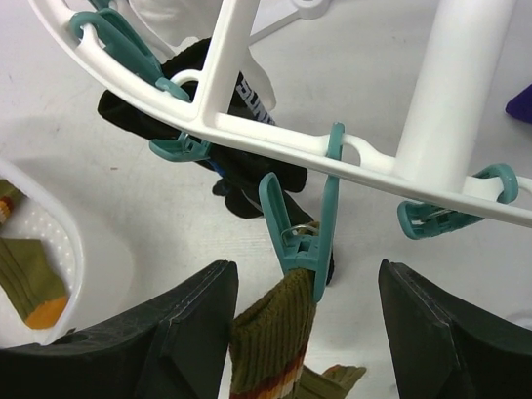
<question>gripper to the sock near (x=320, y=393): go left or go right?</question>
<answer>right</answer>
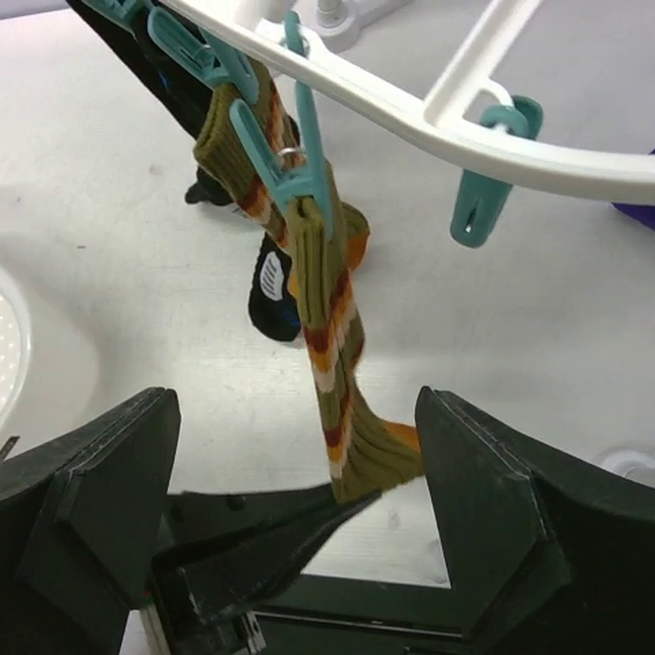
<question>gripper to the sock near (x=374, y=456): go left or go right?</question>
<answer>right</answer>
